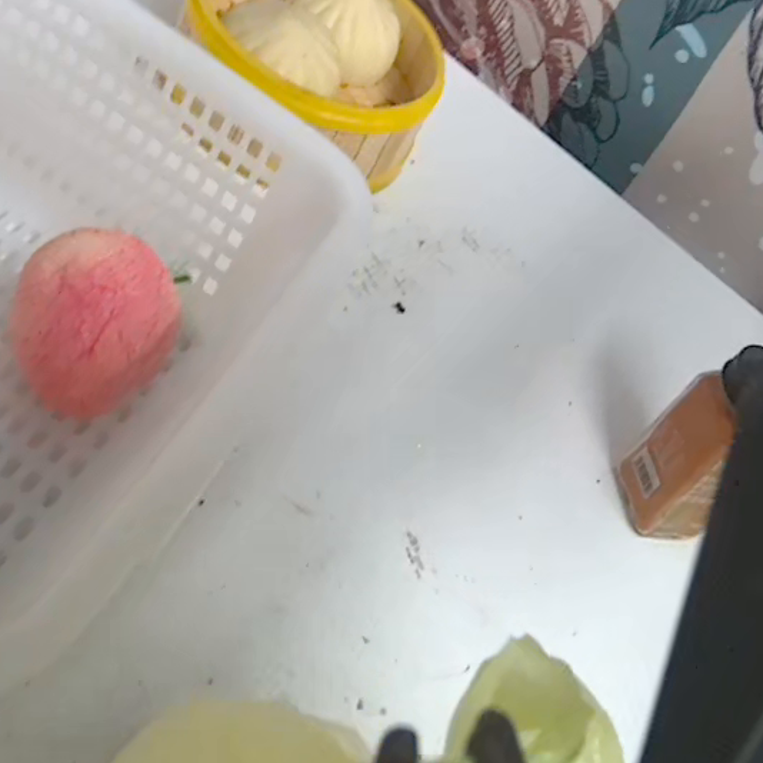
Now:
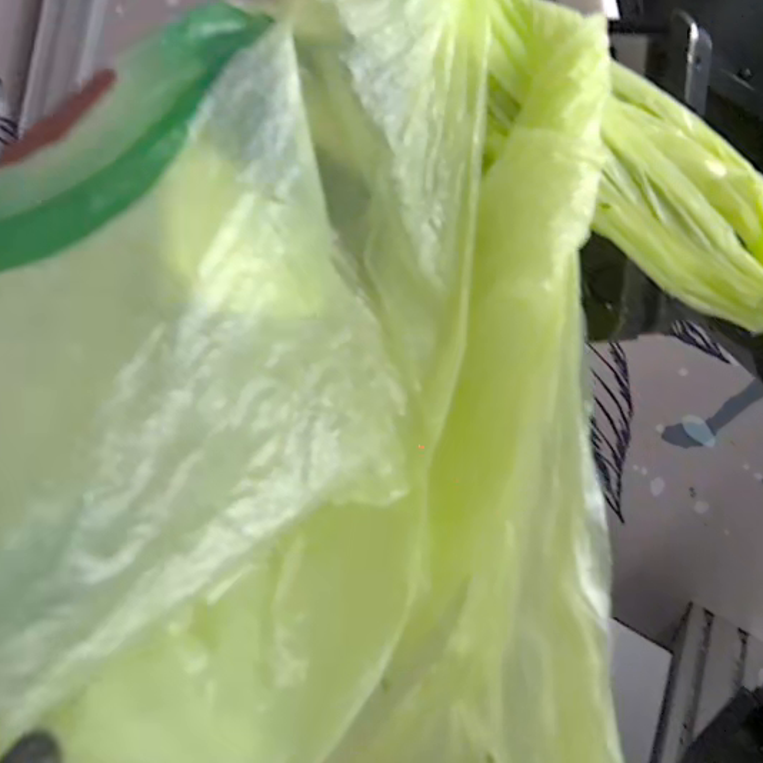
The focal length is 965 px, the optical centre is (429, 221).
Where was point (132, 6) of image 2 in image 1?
out of view
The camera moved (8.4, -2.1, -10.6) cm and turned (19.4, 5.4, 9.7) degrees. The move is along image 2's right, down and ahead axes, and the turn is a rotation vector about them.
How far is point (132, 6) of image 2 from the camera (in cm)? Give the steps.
In image 1: out of view, so can't triangulate
Depth by eye: about 92.4 cm
